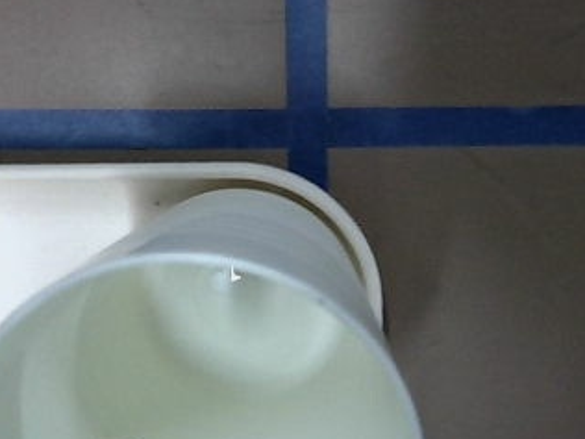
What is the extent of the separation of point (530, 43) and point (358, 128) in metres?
0.046

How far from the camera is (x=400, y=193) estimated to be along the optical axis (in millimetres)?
212

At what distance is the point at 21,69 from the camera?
20.9cm

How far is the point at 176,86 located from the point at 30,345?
73 millimetres

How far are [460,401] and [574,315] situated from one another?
3.7 centimetres

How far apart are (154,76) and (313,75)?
39 millimetres

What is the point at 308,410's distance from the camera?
218 mm

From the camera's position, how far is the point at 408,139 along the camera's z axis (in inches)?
8.21

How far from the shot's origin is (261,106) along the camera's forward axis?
0.208 metres

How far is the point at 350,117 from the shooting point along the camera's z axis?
20.8 centimetres

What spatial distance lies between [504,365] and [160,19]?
0.124 m

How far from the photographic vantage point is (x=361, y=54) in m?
0.203

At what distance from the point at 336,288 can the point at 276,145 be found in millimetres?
60

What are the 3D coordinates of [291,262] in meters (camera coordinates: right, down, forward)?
(0.000, 0.008, 0.157)

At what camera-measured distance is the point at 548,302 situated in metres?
0.218

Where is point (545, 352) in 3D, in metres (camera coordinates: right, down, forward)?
(0.066, 0.035, 0.222)

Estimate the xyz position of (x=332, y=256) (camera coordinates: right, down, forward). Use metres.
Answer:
(0.009, 0.008, 0.191)

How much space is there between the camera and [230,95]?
0.683 ft
